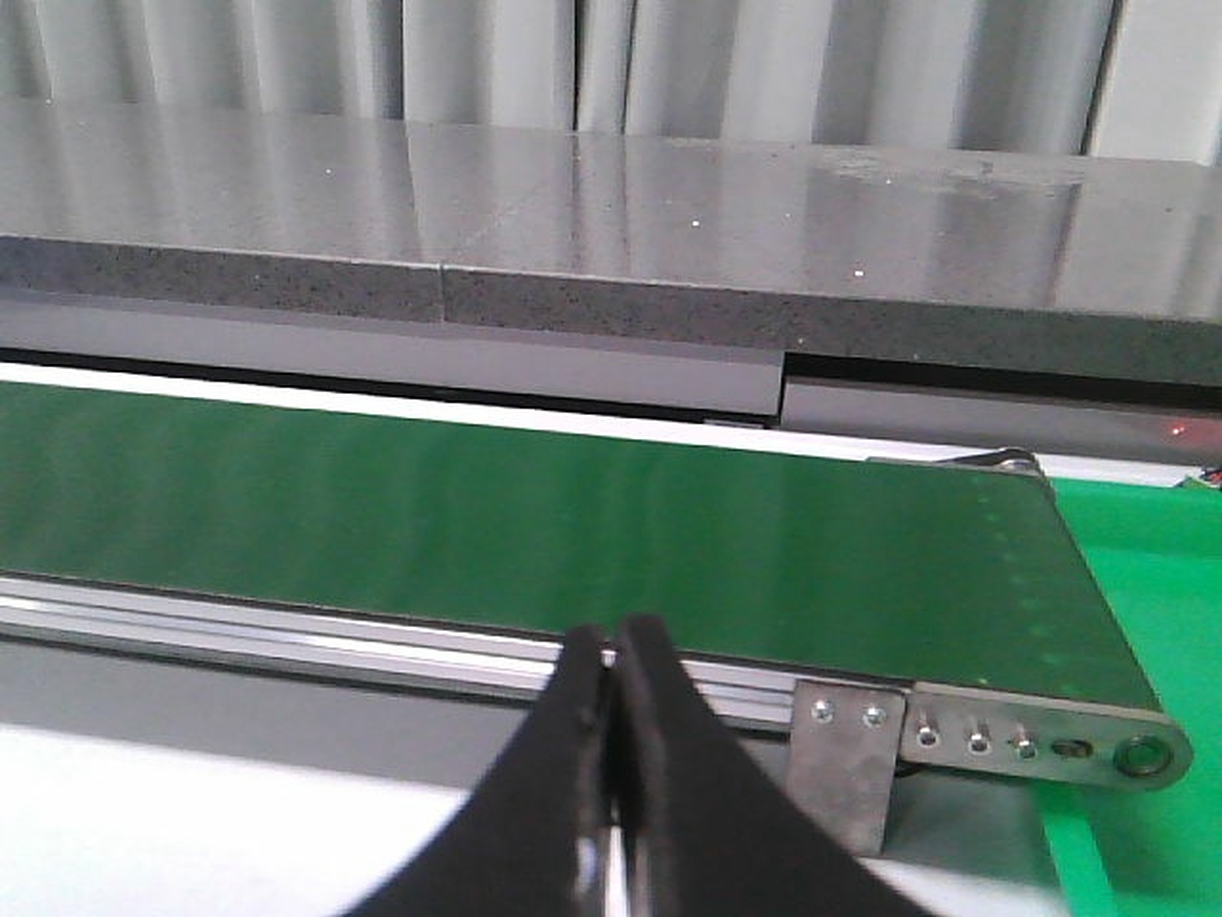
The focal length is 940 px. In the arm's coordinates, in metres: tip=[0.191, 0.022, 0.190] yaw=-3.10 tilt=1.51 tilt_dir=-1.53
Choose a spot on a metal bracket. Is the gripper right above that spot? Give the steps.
Metal bracket: at (846, 726)
Spot straight below the gripper: below the picture
Gap right in the picture ≈ 0.077 m
Gap up in the picture ≈ 0.140 m
Picture right, in the arm's axes = (cos(yaw), sin(yaw)) = (cos(-3.10), sin(-3.10)) = (-0.999, -0.042)
Picture up, in the arm's axes = (-sin(yaw), cos(yaw)) = (0.042, -0.999)
Move = gap right × picture right + gap up × picture up = 0.077 × (-0.999, -0.042) + 0.140 × (0.042, -0.999) = (-0.071, -0.143) m
Goal = tip + move = (0.191, 0.022) + (-0.071, -0.143) = (0.120, -0.121) m
Distance to move = √((-0.071)² + (-0.143)²) = 0.160 m
Lined up (within 0.02 m)? 0.160 ≥ 0.02, so no
